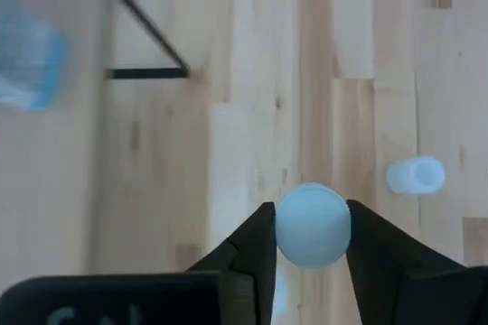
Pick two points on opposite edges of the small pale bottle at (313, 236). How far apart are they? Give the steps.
Physical size ≈ 2.6 cm
Opposite edges: (313, 183), (313, 267)
Apparent size = 267 - 183 = 84 px
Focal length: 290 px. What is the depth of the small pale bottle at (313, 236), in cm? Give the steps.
Distance = focal length * physical size / apparent size = 290 * 2.6 / 84 = 9.0 cm
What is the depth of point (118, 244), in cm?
30.5
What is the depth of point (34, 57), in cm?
16.1
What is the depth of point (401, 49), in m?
0.317
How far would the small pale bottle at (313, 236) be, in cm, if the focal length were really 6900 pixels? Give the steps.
Distance = focal length * physical size / apparent size = 6900 * 2.6 / 84 = 213.6 cm
